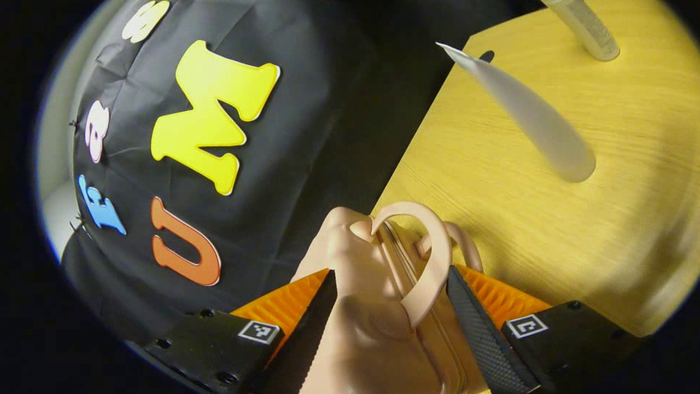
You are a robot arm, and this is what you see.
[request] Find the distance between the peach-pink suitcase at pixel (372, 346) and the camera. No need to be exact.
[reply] about 0.11 metres
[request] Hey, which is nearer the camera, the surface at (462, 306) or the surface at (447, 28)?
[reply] the surface at (462, 306)
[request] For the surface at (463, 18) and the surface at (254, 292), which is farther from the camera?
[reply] the surface at (254, 292)
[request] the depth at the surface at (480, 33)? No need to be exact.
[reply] about 0.37 metres
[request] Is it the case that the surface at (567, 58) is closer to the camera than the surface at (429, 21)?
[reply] yep
